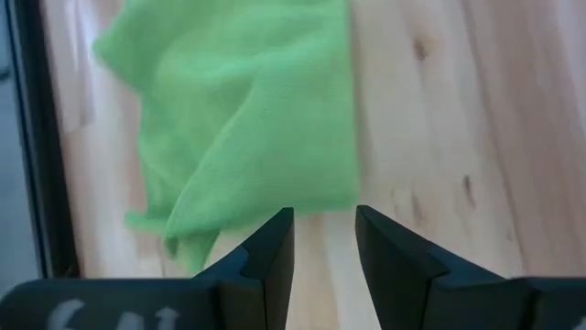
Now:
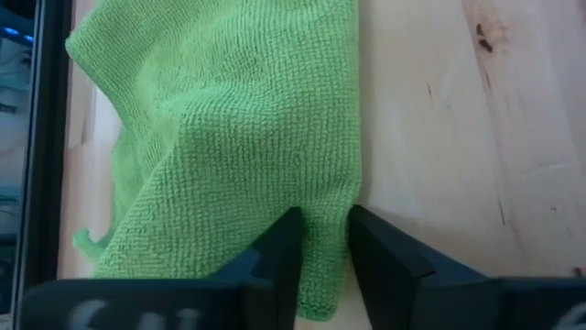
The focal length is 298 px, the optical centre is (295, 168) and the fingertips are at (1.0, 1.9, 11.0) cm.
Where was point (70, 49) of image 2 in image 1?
[101, 55]
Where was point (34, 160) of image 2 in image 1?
[35, 144]
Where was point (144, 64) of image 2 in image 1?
[168, 57]
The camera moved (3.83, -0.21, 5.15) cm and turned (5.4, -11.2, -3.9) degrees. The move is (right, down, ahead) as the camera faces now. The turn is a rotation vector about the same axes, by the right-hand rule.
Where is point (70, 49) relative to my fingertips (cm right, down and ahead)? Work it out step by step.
Match in image 1: (101, 55)
Lens distortion: small
Corrected for the turn = (101, 55) rotated by (-5.4, 11.2, 3.9) degrees = (186, 86)
Parallax in x = 186 - 70 = 116 px
Pixels from centre = 186 - 295 = -109 px
Depth = (focal length * move right - pixels from centre * move ahead) / parallax = (298 * 3.83 - (-109) * 5.15) / 116 = (1141.34 - (-561.35)) / 116 = 1702.69 / 116 = 14.7 cm
Right of the camera ~ -11.3 cm
Down from the camera ~ -5.9 cm
From the fingertips = (right, down, depth) - fingertips = (-11.3, -5.9, 14.7) - (1.0, 1.9, 11.0) = (-12.3, -7.8, 3.7) cm
Would closing now pinch that exact spot? no
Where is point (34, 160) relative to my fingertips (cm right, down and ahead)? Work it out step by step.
Match in image 1: (35, 144)
Lens distortion: small
Corrected for the turn = (35, 144) rotated by (-5.4, 11.2, 3.9) degrees = (126, 160)
Parallax in x = 126 - 34 = 92 px
Pixels from centre = 126 - 295 = -169 px
Depth = (focal length * move right - pixels from centre * move ahead) / parallax = (298 * 3.83 - (-169) * 5.15) / 92 = (1141.34 - (-870.35)) / 92 = 2011.69 / 92 = 21.9 cm
Right of the camera ~ -19.5 cm
Down from the camera ~ -0.5 cm
From the fingertips = (right, down, depth) - fingertips = (-19.5, -0.5, 21.9) - (1.0, 1.9, 11.0) = (-20.5, -2.4, 10.9) cm
Would closing now pinch that exact spot? no
